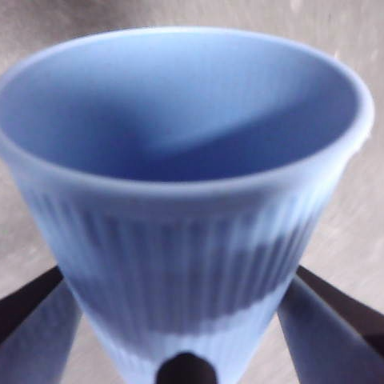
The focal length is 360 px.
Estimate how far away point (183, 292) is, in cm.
7.1
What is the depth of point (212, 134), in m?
0.125
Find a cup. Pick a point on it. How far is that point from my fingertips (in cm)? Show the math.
Where the fingertips would meet: at (180, 260), depth ≈ 13.4 cm
Cup: at (182, 201), depth ≈ 5.4 cm
Ahead = object depth − fingertip depth = 5.4 − 13.4 = -8.0 cm
Right of the fingertips ≈ 0.0 cm
Down from the fingertips ≈ -2.4 cm
Distance = √(ahead² + right² + down²) = √((-8.0)² + 0.0² + (-2.4)²) = 8.4 cm
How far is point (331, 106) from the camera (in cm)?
8.7
